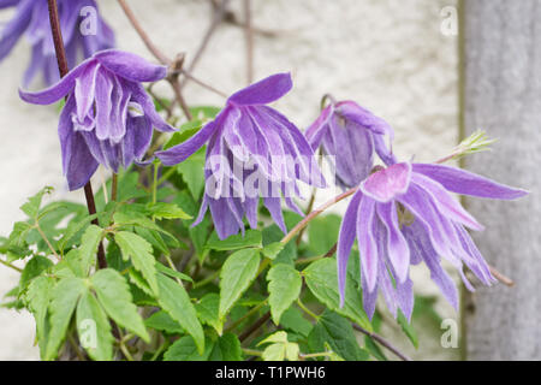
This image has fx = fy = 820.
How wide is the nodding flower bell @ (x=414, y=230) where the fingers would close on it in millimeters? Just the number.
55
closer to camera: the thin twining stem @ (x=316, y=214) or the brown stem @ (x=382, y=342)?
thin twining stem
need width of the thin twining stem @ (x=316, y=214)
Use millimeters. Just the number.
2
